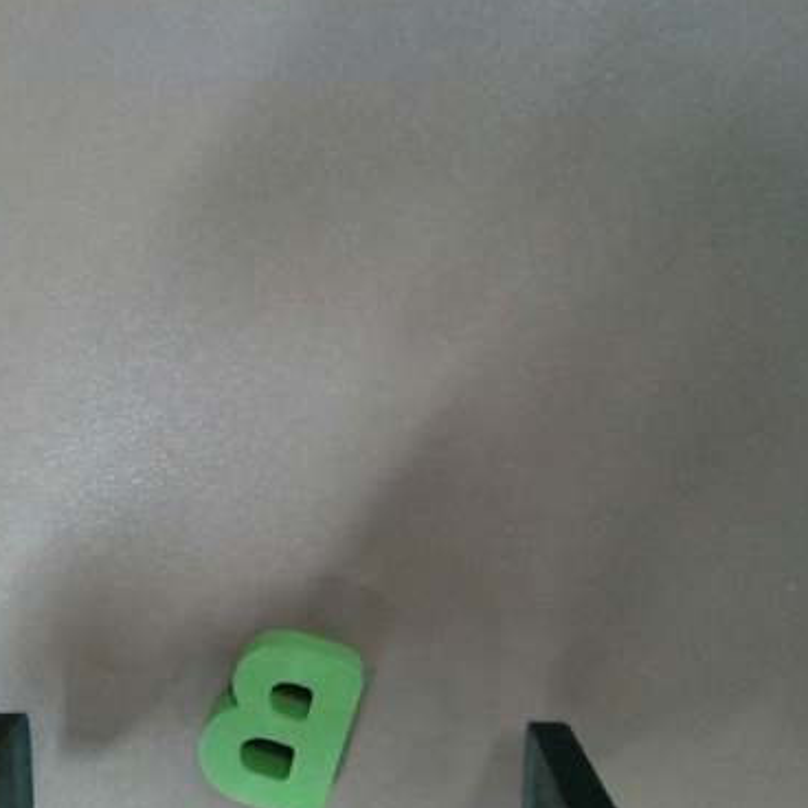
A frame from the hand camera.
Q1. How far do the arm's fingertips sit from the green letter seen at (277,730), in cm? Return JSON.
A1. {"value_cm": 1.8}

